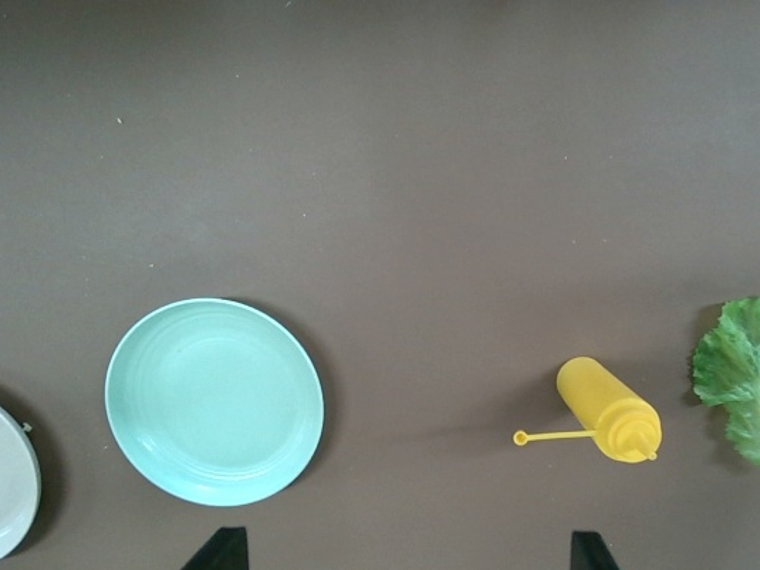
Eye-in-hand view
[request] From the camera's angle, does the lettuce head right if it's pushed away from the yellow squeeze bottle at (620, 420)? Answer in JSON.
[reply] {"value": "yes"}
[request] If a scanner swept across the photo starting from its left edge, which would it reach first, the yellow squeeze bottle at (620, 420) or the lettuce? Answer in JSON.
[reply] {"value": "the yellow squeeze bottle"}
[request] Which vertical line of a 3x3 composition grid lies farther from the mint-green plate at (215, 404): left or right? Answer in JSON.
[reply] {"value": "right"}
